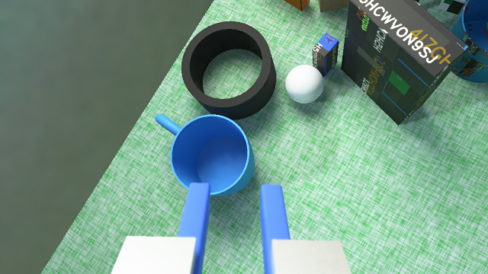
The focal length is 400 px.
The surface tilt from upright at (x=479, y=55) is 2°.
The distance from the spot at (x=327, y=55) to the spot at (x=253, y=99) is 8.3 centimeters.
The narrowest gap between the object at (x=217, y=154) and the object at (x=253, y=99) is 1.4 centimeters.
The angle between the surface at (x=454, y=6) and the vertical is 0°.
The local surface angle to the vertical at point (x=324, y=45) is 90°.
